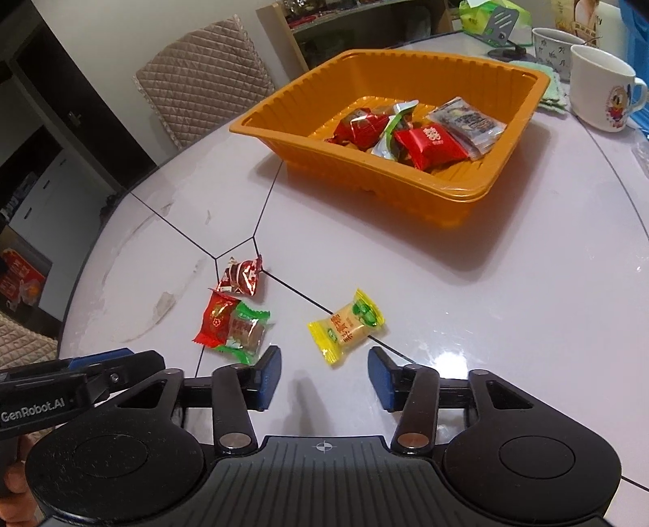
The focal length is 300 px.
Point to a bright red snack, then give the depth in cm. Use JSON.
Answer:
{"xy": [215, 319], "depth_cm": 22.3}

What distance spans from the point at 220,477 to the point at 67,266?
2534 mm

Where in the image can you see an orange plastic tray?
(259, 121)

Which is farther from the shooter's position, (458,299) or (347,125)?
(347,125)

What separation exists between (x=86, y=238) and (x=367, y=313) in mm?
2762

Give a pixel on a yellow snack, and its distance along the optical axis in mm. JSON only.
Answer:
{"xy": [346, 326], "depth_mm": 188}

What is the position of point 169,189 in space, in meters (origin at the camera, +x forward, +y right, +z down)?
(0.424, -0.246, -0.144)

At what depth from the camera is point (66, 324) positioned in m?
0.36

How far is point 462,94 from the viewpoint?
0.26 meters

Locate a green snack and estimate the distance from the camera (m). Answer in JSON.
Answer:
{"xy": [247, 331], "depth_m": 0.209}

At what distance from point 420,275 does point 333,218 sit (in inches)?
3.79

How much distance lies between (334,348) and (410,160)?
17.2cm

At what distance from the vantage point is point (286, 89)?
308 millimetres

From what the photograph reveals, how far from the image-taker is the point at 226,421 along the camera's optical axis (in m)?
0.06

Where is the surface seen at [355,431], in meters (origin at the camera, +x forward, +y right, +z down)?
(0.165, 0.019, 0.090)

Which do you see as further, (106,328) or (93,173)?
(93,173)

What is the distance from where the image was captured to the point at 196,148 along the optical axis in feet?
1.57

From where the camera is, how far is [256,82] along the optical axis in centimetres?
90.1

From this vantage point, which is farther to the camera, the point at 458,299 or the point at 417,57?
the point at 417,57

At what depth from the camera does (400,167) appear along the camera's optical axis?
0.17m

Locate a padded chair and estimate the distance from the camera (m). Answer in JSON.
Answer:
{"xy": [203, 77], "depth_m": 0.836}

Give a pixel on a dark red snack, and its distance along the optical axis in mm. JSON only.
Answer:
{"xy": [240, 277], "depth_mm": 241}

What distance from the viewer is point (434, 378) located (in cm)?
8.7
